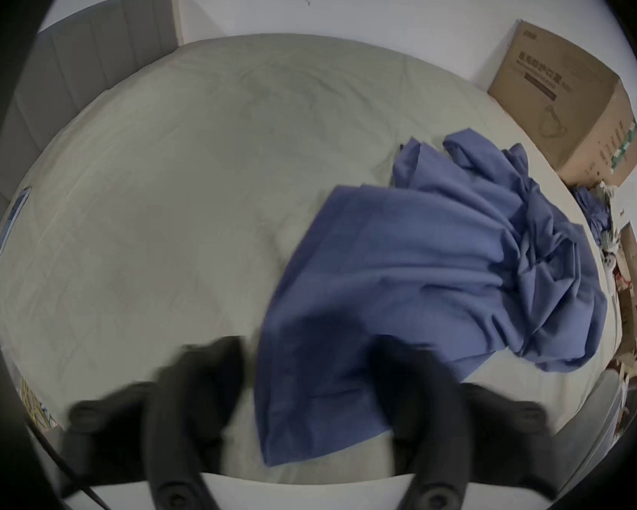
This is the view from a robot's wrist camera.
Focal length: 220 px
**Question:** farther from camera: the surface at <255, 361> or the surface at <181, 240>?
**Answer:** the surface at <181, 240>

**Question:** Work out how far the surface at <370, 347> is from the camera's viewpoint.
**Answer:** ~125 mm

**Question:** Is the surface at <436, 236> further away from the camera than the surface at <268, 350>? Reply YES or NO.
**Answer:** YES

